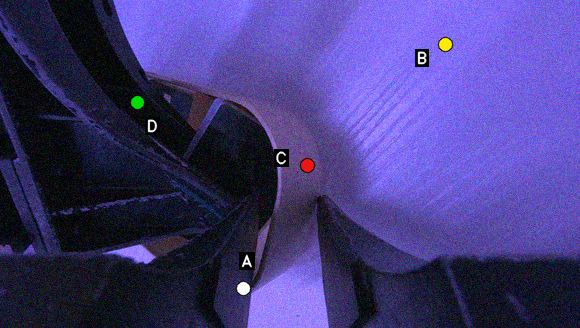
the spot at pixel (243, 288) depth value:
0.098 m
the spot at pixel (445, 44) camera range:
0.124 m
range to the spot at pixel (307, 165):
0.140 m
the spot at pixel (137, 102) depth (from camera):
0.142 m
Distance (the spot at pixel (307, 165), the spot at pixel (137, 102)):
0.085 m
